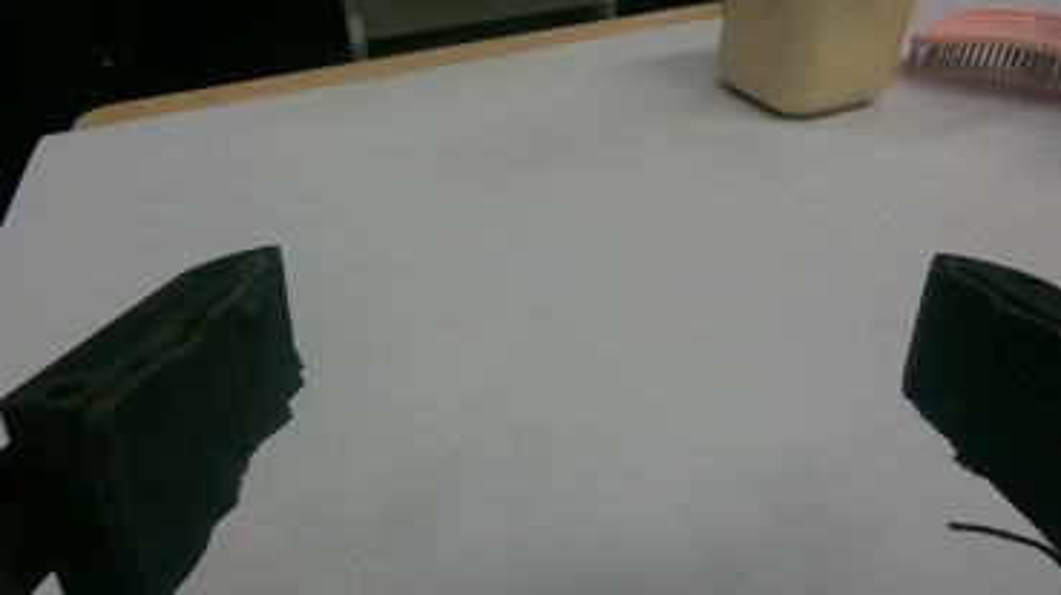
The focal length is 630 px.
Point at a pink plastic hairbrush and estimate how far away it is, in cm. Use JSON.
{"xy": [1050, 53], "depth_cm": 36.6}
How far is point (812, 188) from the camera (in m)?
0.300
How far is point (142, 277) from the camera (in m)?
0.257
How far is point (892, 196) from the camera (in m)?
0.292
